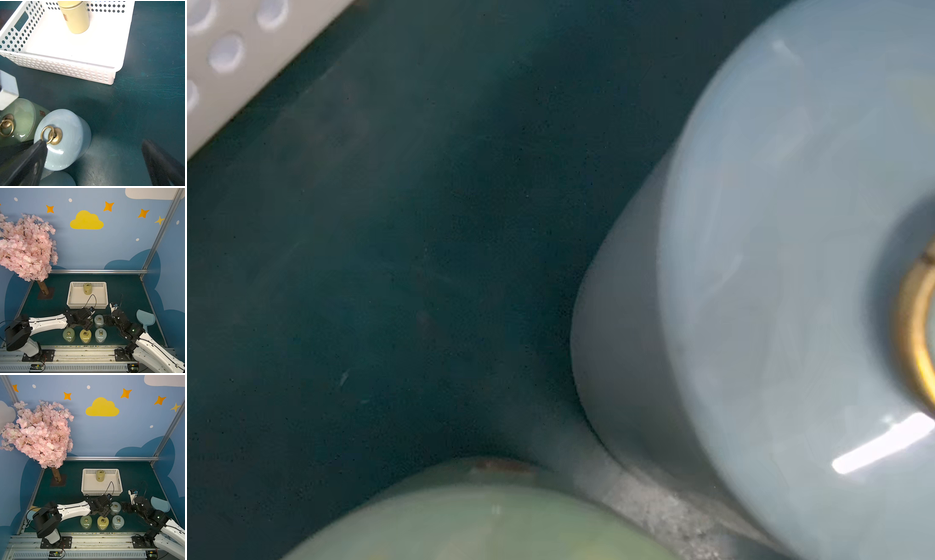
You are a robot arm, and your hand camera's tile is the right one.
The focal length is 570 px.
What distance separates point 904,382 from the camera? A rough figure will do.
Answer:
0.07 m.
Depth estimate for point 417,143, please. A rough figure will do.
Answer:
0.15 m.
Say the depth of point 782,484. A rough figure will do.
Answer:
0.07 m.
